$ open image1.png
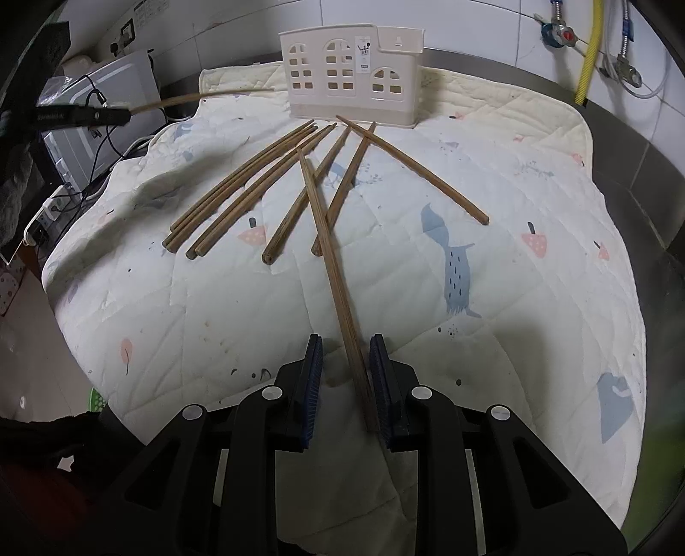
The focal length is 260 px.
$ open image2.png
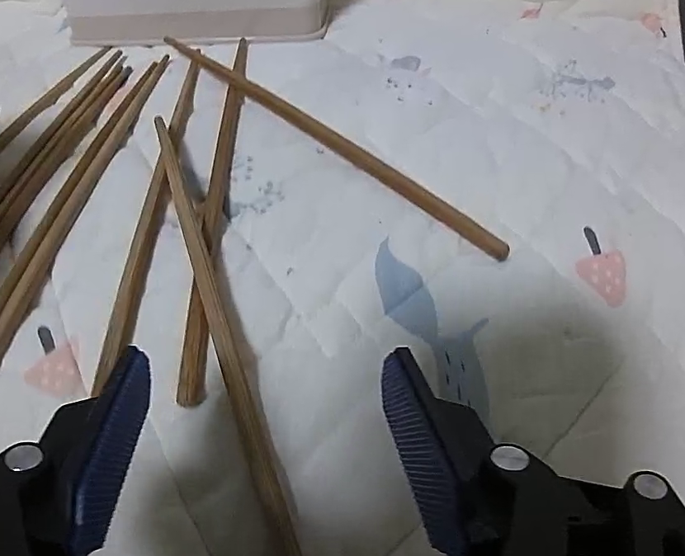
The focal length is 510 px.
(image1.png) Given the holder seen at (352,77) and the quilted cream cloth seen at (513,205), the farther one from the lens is the holder.
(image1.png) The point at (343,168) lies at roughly 23.0 cm from the camera.
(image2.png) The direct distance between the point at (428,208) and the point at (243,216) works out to 7.5 cm.
